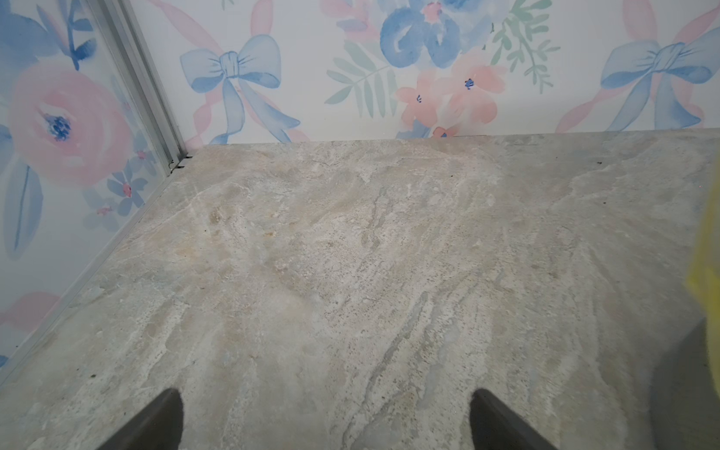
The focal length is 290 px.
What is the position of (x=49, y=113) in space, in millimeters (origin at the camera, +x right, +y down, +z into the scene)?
(-324, -109, 275)

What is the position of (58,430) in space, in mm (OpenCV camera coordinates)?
(-185, 118, 156)

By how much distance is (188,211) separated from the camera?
32.0cm

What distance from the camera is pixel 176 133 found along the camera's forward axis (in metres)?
0.433

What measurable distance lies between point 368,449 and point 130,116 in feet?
1.562

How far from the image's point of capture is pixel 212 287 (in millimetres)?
238

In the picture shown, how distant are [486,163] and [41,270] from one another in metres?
0.500

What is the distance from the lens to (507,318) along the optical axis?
0.217m

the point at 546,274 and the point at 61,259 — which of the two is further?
the point at 61,259

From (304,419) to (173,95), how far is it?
1.458ft

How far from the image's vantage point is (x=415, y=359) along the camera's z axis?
0.636 ft

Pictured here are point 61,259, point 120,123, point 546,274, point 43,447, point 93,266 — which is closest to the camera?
point 43,447

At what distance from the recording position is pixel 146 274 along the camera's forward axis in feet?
0.816

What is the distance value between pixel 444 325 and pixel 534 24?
0.382 metres

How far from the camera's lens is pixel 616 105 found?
45.2 centimetres

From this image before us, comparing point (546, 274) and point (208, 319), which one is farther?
point (546, 274)

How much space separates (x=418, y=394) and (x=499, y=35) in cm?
41.2

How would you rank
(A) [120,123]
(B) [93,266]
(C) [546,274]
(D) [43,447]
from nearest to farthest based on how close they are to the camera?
1. (D) [43,447]
2. (C) [546,274]
3. (B) [93,266]
4. (A) [120,123]

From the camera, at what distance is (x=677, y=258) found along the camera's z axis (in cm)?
25.8

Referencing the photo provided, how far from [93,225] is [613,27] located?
0.676m

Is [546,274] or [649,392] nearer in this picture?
[649,392]

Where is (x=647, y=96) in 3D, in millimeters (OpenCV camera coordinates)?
(390, -163, 447)

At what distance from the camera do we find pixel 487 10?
0.380 meters
